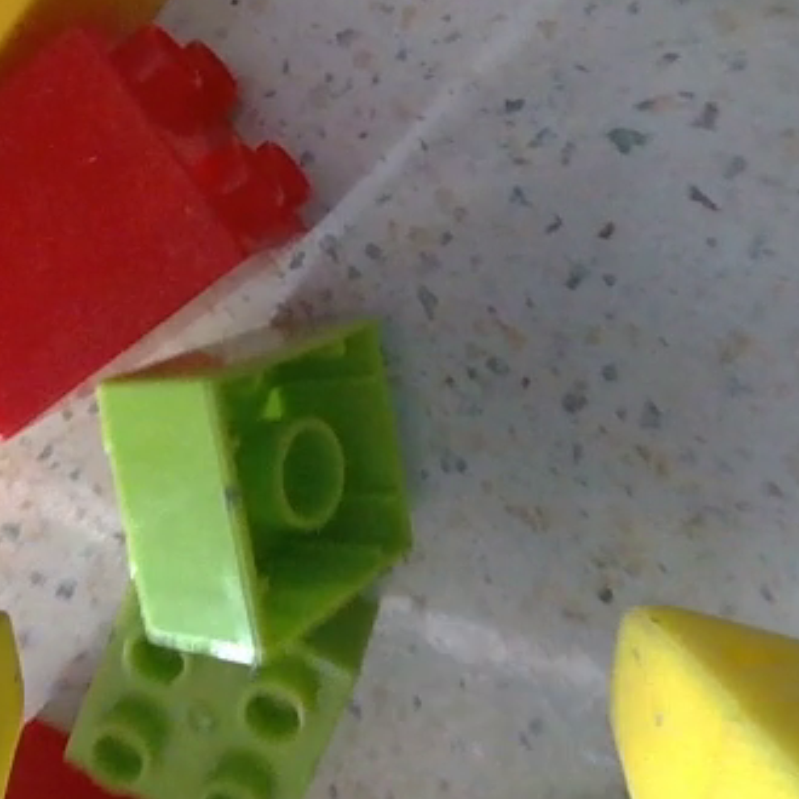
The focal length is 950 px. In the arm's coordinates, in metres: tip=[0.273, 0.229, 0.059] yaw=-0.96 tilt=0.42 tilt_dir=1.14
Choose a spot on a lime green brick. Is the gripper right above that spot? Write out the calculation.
Lime green brick: pixel (262, 490)
Going straight down, the gripper lands at: (352, 574)
Offset right in the picture ≈ -0.009 m
Offset up in the picture ≈ 0.012 m
Picture right, in the arm's axes = (cos(yaw), sin(yaw)) = (cos(-0.96), sin(-0.96)) = (0.574, -0.819)
Picture up, in the arm's axes = (-sin(yaw), cos(yaw)) = (0.819, 0.574)
Move = offset right × picture right + offset up × picture up = -0.009 × (0.574, -0.819) + 0.012 × (0.819, 0.574) = (0.005, 0.014) m
New position = tip + move = (0.273, 0.229) + (0.005, 0.014) = (0.278, 0.243) m
Length of the move = √(0.005² + 0.014²) = 0.015 m
Lined up (within 0.02 m)? 0.015 < 0.02, so yes
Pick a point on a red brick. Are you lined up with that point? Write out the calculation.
Red brick: pixel (54, 223)
Going straight down, the gripper lands at: (352, 574)
Offset right in the picture ≈ -0.031 m
Offset up in the picture ≈ 0.043 m
Picture right, in the arm's axes = (cos(yaw), sin(yaw)) = (cos(-0.96), sin(-0.96)) = (0.574, -0.819)
Picture up, in the arm's axes = (-sin(yaw), cos(yaw)) = (0.819, 0.574)
Move = offset right × picture right + offset up × picture up = -0.031 × (0.574, -0.819) + 0.043 × (0.819, 0.574) = (0.017, 0.050) m
New position = tip + move = (0.273, 0.229) + (0.017, 0.050) = (0.290, 0.279) m
Length of the move = √(0.017² + 0.050²) = 0.053 m
Lined up (within 0.02 m)? 0.053 ≥ 0.02, so no
